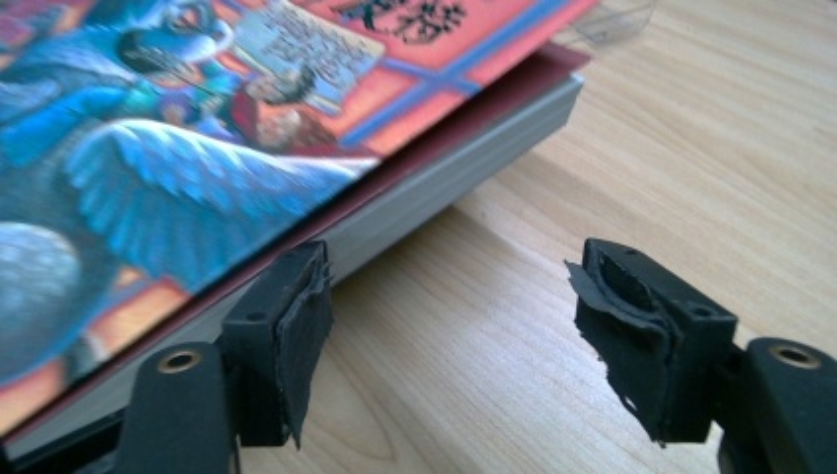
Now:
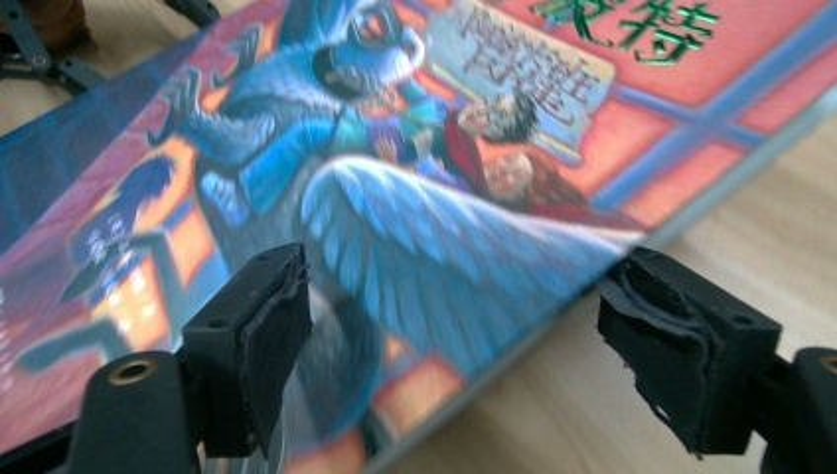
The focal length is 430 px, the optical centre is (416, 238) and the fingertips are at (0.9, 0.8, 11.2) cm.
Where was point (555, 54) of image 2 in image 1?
[342, 39]
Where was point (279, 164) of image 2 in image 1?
[51, 124]
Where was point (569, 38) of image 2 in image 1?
[356, 28]
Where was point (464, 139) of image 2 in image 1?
[249, 103]
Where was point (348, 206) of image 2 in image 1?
[120, 160]
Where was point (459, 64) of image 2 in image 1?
[259, 48]
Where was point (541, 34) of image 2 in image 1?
[334, 26]
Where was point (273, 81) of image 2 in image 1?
[66, 54]
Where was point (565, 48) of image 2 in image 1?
[351, 35]
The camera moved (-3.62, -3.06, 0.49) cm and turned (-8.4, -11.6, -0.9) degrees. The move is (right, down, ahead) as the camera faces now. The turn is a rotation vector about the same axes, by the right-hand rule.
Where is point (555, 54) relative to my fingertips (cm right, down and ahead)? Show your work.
In image 1: (342, 39)
Lens distortion: small
Corrected for the turn = (342, 39) rotated by (8.4, 11.6, 0.9) degrees = (431, -41)
Shift in x = 431 - 555 = -124 px
Pixels from centre = 431 - 416 = 15 px
Depth = (focal length · move right - pixels from centre · move ahead) / shift = (430 · (-3.62) - 15 · 0.49) / (-124) = (-1556.6 - 7.35) / (-124) = -1563.95 / (-124) = 12.6 cm
Right of the camera = (x - centre x) · depth / focal length = (555 - 416) · 12.6 / 430 = 4.1 cm
Down from the camera = (y - centre y) · depth / focal length = (54 - 238) · 12.6 / 430 = -5.4 cm
From the fingertips = (right, down, depth) - fingertips = (4.1, -5.4, 12.6) - (0.9, 0.8, 11.2) = (3.2, -6.2, 1.4) cm
Is that point where the fingertips would close? no
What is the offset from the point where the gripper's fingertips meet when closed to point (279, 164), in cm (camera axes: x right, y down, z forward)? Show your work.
In image 1: (51, 124)
Lens distortion: small
Corrected for the turn = (51, 124) rotated by (8.4, 11.6, 0.9) degrees = (170, 69)
Shift in x = 170 - 279 = -109 px
Pixels from centre = 170 - 416 = -246 px
Depth = (focal length · move right - pixels from centre · move ahead) / shift = (430 · (-3.62) - (-246) · 0.49) / (-109) = (-1556.6 - (-120.54)) / (-109) = -1436.06 / (-109) = 13.2 cm
Right of the camera = (x - centre x) · depth / focal length = (279 - 416) · 13.2 / 430 = -4.2 cm
Down from the camera = (y - centre y) · depth / focal length = (164 - 238) · 13.2 / 430 = -2.3 cm
From the fingertips = (right, down, depth) - fingertips = (-4.2, -2.3, 13.2) - (0.9, 0.8, 11.2) = (-5.1, -3.1, 2.0) cm
Is that point where the fingertips would close? no
